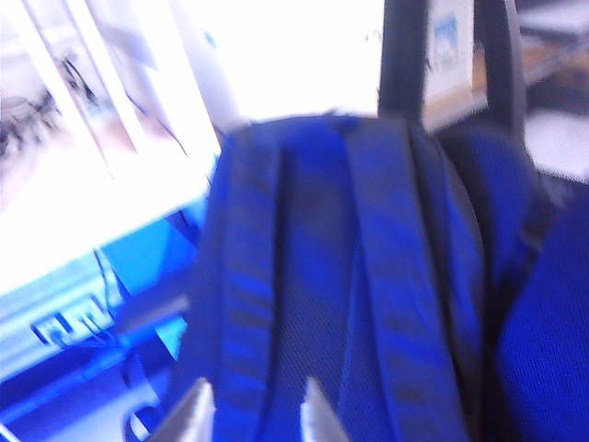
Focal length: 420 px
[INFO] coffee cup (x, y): Coffee cup not found
